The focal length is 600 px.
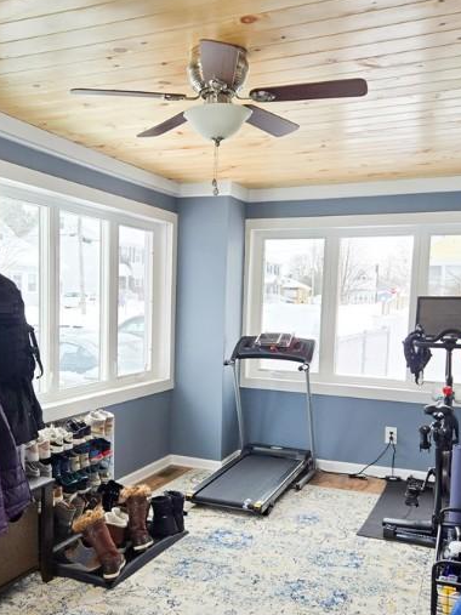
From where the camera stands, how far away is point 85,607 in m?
2.77

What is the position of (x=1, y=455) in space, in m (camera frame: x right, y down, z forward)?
(-0.99, 0.64, 2.52)

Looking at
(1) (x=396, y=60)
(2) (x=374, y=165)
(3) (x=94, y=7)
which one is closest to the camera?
(3) (x=94, y=7)

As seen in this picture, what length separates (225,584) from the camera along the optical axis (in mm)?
3096

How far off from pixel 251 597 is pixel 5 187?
2.65 m

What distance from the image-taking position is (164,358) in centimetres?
523

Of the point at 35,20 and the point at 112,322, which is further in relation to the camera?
the point at 112,322

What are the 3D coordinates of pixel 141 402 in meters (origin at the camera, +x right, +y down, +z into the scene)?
(-0.72, 0.77, 4.82)

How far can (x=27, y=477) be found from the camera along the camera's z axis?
2978 millimetres

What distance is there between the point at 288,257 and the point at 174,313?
45.0 inches

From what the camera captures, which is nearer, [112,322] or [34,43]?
[34,43]

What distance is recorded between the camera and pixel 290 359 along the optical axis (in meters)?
4.81

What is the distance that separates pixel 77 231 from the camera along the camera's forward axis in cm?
418

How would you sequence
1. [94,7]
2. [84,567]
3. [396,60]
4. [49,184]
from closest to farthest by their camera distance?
[94,7], [396,60], [84,567], [49,184]

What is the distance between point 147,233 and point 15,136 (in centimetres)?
179

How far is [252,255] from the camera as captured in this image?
5.53m

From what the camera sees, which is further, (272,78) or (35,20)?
(272,78)

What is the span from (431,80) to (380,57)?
38 centimetres

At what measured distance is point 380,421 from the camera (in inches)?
202

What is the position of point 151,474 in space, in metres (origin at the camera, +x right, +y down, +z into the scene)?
(-0.66, 1.40, 4.94)

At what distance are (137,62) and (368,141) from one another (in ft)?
5.61

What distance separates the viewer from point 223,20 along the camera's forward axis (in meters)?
2.21

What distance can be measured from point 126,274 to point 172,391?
1.16m
